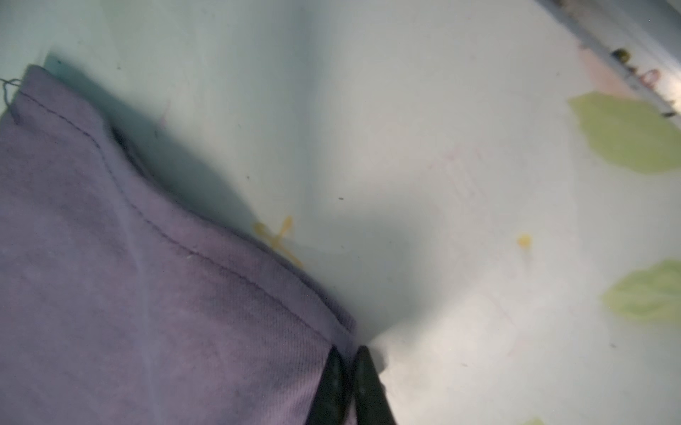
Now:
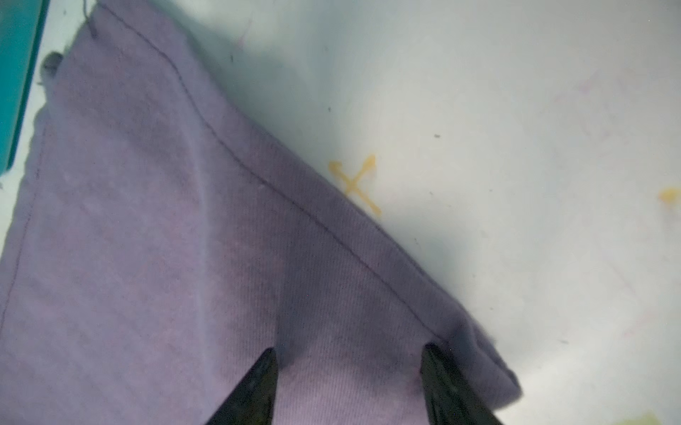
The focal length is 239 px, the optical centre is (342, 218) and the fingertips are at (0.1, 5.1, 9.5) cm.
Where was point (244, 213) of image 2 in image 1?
[176, 282]
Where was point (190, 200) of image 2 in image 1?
[128, 267]
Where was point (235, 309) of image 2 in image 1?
[182, 364]
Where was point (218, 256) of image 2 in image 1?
[159, 319]
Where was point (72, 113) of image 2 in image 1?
[2, 193]
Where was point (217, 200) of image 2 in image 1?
[151, 272]
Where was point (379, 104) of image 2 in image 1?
[290, 173]
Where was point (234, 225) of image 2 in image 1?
[169, 292]
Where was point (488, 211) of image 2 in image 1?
[390, 259]
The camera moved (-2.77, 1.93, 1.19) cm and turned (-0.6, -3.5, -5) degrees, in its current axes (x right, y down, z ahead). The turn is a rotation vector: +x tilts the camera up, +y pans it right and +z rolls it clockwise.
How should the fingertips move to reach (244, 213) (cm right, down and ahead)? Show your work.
In image 1: (176, 282)
Lens distortion: small
Without the rotation = (176, 282) rotated by (0.6, 3.5, 5) degrees = (193, 263)
Disparity in x = 193 - 244 = -51 px
Pixels from centre = 193 - 342 = -149 px
Depth = (focal length * move right - pixels from centre * move ahead) / disparity = (239 * (-2.77) - (-149) * 1.19) / (-51) = (-662.03 - (-177.31)) / (-51) = -484.72 / (-51) = 9.5 cm
Right of the camera = (x - centre x) * depth / focal length = (244 - 342) * 9.5 / 239 = -3.9 cm
Down from the camera = (y - centre y) * depth / focal length = (213 - 218) * 9.5 / 239 = -0.2 cm
From the fingertips = (right, down, depth) - fingertips = (-3.9, -0.2, 9.5) - (0.1, 5.1, 9.5) = (-4.0, -5.3, 0.0) cm
Between the fingers? no
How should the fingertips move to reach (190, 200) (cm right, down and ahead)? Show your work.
In image 1: (128, 267)
Lens distortion: small, but non-square pixels can throw off triangulation
Estimated depth ≈ 10.9 cm
Right of the camera = (x - centre x) * depth / focal length = (190 - 342) * 10.9 / 239 = -6.9 cm
Down from the camera = (y - centre y) * depth / focal length = (200 - 218) * 10.9 / 239 = -0.8 cm
From the fingertips = (right, down, depth) - fingertips = (-6.9, -0.8, 10.9) - (0.1, 5.1, 9.5) = (-7.0, -5.9, 1.4) cm
Between the fingers? no
